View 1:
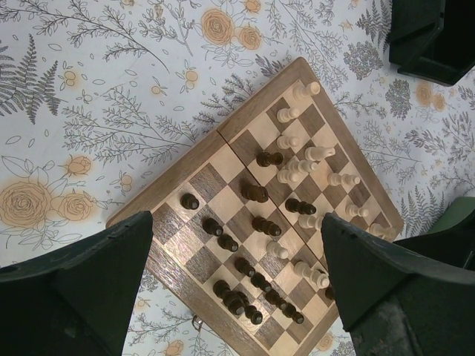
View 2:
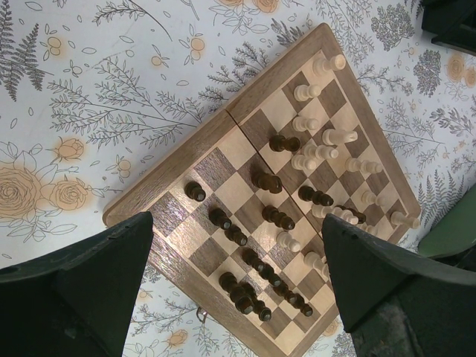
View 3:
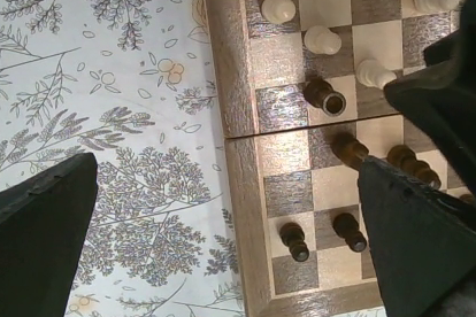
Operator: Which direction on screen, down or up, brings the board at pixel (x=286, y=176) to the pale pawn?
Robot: up
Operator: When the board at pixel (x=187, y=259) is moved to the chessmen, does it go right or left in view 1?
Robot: right
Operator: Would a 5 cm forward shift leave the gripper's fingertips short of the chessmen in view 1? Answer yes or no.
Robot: yes
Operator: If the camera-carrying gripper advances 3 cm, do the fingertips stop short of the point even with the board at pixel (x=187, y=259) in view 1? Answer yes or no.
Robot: yes
